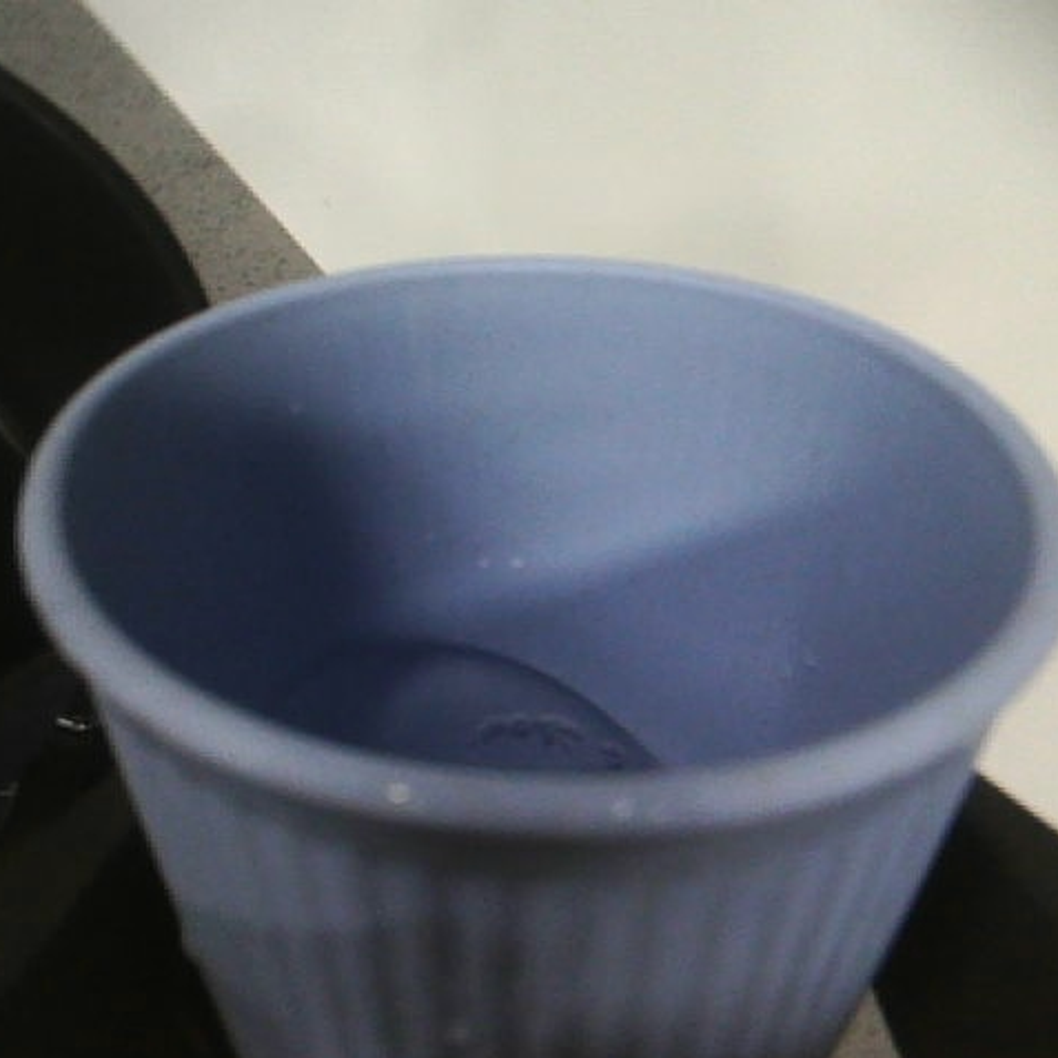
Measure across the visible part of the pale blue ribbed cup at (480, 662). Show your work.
Physical size ≈ 6.0 cm
Edges: (67, 662), (1041, 662)
Size in the image = 1041 - 67 = 974 px
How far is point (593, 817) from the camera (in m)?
0.055
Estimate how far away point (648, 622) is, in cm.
13.4
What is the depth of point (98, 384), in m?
0.089
